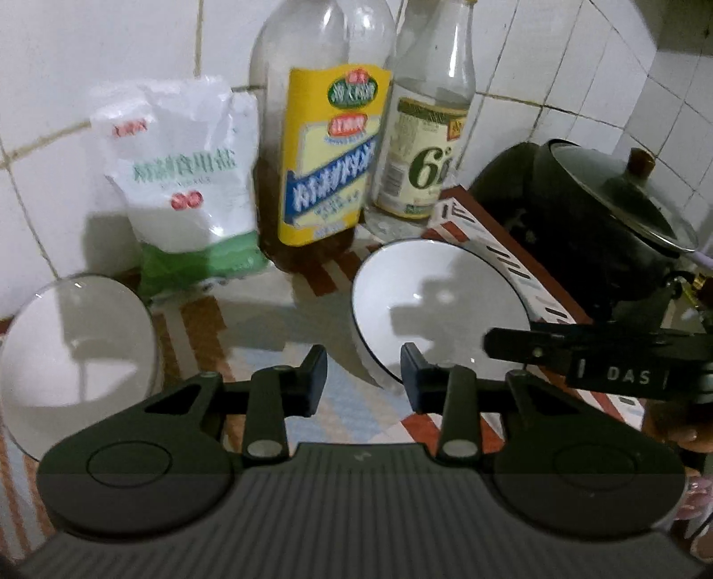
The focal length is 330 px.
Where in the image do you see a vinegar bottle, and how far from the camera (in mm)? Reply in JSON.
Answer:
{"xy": [424, 147], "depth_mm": 241}

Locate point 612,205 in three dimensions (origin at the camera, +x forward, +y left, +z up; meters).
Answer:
(0.272, -0.269, 0.072)

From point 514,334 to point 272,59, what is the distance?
0.218m

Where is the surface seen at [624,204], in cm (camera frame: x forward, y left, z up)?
(27.4, -29.3, 7.7)

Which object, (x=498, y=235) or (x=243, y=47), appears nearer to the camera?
(x=243, y=47)

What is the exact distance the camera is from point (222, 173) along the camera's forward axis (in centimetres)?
19.7

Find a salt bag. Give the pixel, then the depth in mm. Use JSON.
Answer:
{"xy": [187, 178], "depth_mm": 191}

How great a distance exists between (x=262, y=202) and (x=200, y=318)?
97 millimetres

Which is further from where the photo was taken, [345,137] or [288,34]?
[345,137]

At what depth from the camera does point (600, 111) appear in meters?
0.508

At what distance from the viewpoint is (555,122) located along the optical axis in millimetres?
443

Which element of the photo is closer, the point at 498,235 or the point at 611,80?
the point at 498,235

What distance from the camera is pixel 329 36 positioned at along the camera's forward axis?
0.150 meters

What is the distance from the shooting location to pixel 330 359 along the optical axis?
0.221 m

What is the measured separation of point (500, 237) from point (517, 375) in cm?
30.1

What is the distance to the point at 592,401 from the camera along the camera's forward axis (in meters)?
0.228

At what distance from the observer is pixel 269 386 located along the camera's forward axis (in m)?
0.087

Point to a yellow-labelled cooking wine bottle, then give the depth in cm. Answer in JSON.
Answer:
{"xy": [325, 147], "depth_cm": 19.4}

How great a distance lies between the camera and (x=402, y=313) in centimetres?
22.5

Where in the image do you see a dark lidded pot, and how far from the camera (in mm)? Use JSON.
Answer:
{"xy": [602, 214], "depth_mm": 279}

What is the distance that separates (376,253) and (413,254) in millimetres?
32
